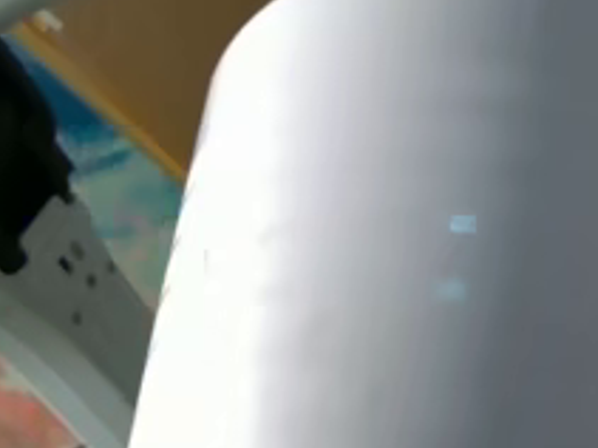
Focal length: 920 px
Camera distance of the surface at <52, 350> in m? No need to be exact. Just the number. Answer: 0.41
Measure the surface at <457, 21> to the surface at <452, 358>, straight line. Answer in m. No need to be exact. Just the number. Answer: 0.03
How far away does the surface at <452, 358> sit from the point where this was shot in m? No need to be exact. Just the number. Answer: 0.07
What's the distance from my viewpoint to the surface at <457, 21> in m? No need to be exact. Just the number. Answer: 0.08
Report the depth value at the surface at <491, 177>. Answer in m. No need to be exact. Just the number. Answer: 0.08
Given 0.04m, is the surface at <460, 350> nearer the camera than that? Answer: No.
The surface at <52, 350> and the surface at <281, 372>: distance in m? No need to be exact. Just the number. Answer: 0.35
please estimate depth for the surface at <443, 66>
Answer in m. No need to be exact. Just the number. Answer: 0.08
